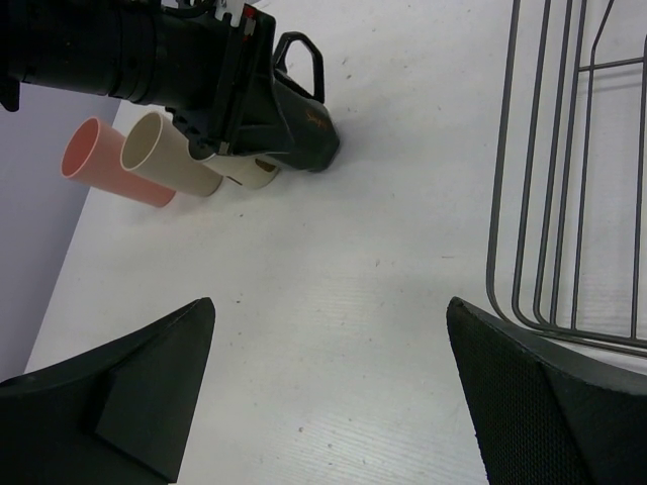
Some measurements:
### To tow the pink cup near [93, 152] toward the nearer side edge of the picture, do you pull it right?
No.

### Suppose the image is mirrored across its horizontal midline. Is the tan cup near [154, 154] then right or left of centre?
Left.

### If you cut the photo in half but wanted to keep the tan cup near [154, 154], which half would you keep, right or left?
Left.

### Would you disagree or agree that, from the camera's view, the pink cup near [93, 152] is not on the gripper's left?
Disagree.

